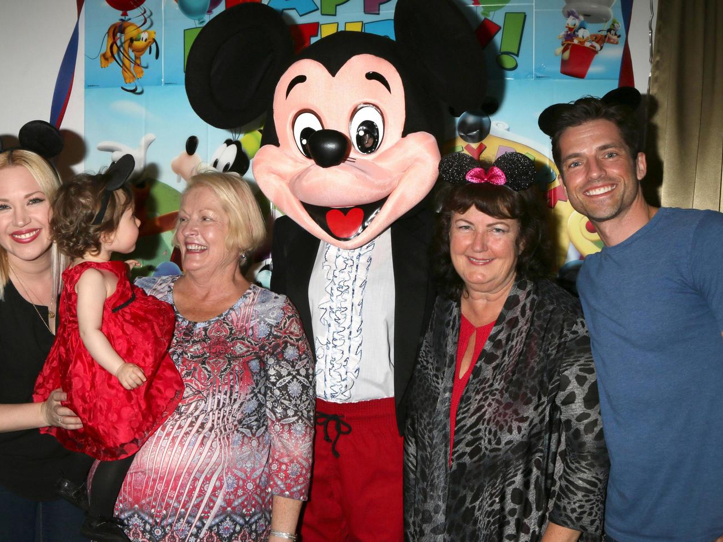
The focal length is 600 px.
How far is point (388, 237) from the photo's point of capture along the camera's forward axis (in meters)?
1.98

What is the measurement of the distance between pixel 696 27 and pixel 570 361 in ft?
5.74

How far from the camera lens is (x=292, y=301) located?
1958mm

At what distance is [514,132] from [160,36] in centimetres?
174

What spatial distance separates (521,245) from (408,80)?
66cm

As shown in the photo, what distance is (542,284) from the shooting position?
5.30ft

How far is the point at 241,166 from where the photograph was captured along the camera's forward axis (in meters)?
2.84

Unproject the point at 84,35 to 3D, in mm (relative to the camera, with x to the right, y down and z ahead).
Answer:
(-1385, -1177, 2951)

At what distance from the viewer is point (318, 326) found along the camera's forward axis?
191cm

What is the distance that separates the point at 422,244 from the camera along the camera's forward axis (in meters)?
1.97

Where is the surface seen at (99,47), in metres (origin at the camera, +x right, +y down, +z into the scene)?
(-1.30, -1.11, 2.93)

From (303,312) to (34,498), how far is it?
0.93 m

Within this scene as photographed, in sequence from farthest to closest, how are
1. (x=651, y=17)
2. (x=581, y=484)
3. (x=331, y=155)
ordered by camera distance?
(x=651, y=17) → (x=331, y=155) → (x=581, y=484)

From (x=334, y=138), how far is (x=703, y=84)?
1.66 meters

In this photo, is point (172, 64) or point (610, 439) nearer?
point (610, 439)

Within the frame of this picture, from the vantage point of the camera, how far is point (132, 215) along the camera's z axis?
5.28 ft

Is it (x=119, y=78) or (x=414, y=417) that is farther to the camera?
(x=119, y=78)

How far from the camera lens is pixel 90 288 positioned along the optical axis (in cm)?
145

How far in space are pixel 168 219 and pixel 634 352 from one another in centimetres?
221

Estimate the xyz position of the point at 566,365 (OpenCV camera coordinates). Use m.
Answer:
(0.50, 0.23, 1.47)

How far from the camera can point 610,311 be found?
4.94ft

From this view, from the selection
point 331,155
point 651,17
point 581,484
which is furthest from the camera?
point 651,17

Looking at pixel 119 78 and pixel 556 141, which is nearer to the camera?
pixel 556 141
